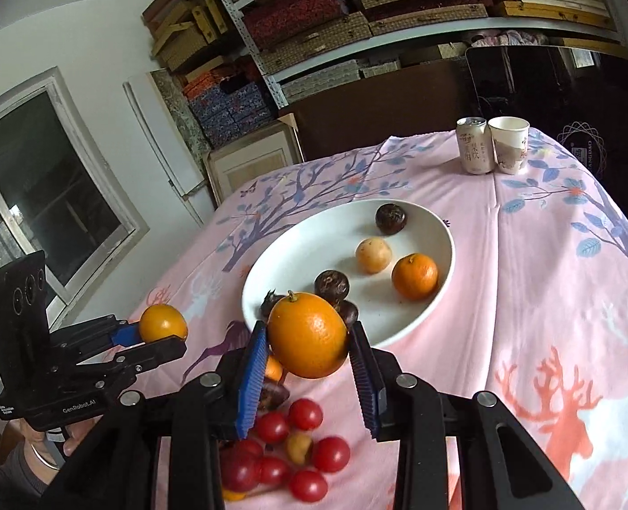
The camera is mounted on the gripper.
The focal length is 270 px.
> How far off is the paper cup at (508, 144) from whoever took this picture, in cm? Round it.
roughly 32 centimetres
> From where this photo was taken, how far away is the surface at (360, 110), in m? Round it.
roughly 1.11 metres
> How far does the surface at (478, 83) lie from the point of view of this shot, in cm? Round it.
roughly 77 centimetres
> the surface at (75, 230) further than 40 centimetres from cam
yes
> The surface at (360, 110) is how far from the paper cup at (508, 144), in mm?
roughly 931 millimetres
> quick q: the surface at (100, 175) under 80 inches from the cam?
yes
